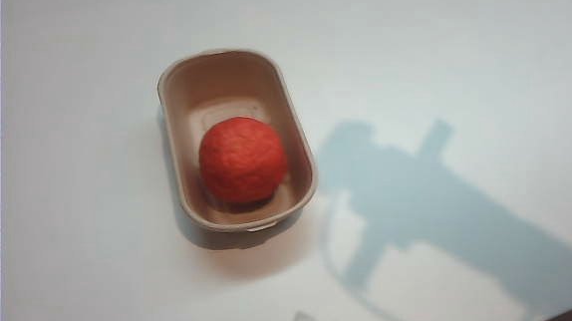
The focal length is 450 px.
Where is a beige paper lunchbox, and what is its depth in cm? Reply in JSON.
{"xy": [209, 87], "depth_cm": 45.8}
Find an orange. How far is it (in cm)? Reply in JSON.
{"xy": [242, 157], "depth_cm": 36.4}
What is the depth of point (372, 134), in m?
0.473
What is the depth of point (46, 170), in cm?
42.0
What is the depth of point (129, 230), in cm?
39.9
